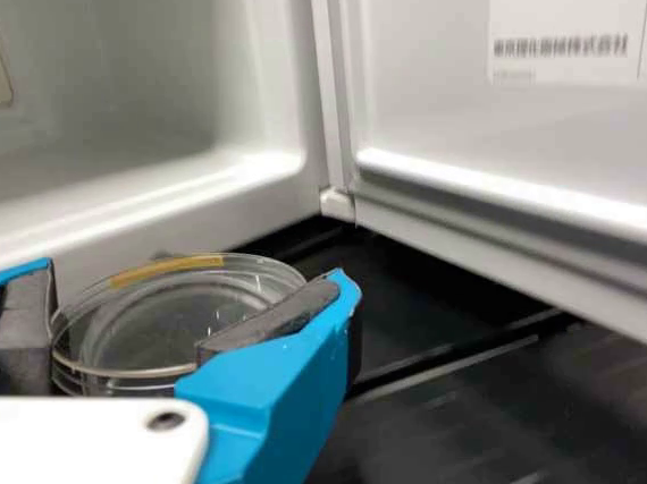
point x=620, y=344 camera distance (cm) = 23
point x=312, y=232 range from camera (cm) = 33
depth at point x=526, y=44 (cm) = 18
point x=262, y=127 depth (cm) = 34
point x=219, y=169 minus point x=69, y=238 depth (cm) = 9
depth at point x=619, y=69 (cm) = 16
